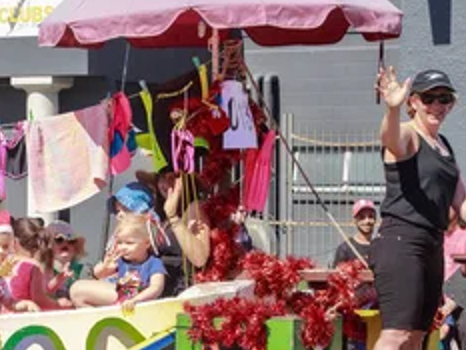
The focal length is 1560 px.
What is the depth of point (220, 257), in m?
8.500
